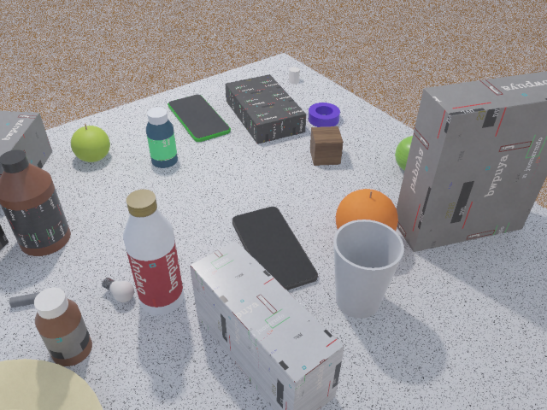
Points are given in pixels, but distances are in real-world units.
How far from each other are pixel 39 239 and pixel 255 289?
32.2 cm

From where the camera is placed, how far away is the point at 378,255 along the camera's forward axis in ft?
2.026

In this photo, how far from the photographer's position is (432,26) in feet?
9.503

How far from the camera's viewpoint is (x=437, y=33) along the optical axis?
281.9 cm

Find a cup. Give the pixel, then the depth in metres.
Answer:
(366, 252), 0.624 metres

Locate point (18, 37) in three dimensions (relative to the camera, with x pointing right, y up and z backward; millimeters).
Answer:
(-1353, 891, -2731)

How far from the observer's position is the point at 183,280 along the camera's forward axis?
65.9cm

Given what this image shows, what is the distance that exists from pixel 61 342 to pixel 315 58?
2.266 m

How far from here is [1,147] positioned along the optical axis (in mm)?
741

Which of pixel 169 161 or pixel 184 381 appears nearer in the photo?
pixel 184 381

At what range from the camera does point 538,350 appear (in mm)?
588

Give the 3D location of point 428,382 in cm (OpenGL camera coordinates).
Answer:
(16.8, -19.2, -55.7)

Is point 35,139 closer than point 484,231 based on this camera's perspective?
No

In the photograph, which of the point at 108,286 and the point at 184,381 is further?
the point at 108,286

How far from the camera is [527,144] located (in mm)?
620

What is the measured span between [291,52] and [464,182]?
2136 mm

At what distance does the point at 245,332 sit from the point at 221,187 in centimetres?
33.9

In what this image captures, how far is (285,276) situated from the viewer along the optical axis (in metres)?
0.656
